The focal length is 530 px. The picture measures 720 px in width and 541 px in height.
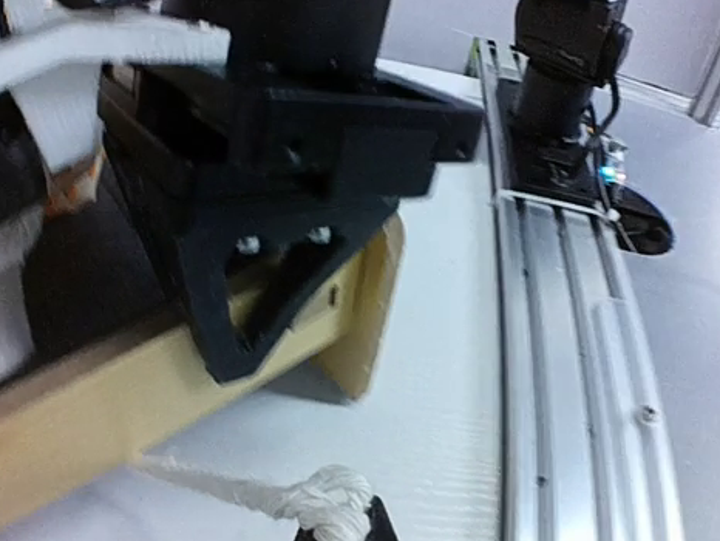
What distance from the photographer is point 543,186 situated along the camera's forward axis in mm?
367

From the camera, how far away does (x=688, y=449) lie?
0.754 ft

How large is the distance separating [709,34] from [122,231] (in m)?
0.65

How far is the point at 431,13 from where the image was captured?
55.0cm

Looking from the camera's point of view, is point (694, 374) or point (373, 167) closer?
point (373, 167)

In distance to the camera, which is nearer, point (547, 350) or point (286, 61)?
point (286, 61)

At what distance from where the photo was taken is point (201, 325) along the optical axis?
13.5 centimetres

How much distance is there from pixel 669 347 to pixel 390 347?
17.2 cm

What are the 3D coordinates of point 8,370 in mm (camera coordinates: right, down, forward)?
(-105, 31, 133)

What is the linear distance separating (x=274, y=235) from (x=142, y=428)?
0.08 m

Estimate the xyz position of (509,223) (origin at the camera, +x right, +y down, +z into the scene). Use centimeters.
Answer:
(10.2, -3.2, 35.0)

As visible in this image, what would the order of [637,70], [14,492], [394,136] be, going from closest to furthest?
1. [394,136]
2. [14,492]
3. [637,70]

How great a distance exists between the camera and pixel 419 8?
0.55 m

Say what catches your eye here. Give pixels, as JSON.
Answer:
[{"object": "white tie cord", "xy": [329, 498]}]

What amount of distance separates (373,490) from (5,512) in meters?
0.15

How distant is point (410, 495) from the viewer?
21.9 centimetres

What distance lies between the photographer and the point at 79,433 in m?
0.13

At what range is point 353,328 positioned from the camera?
0.21 meters
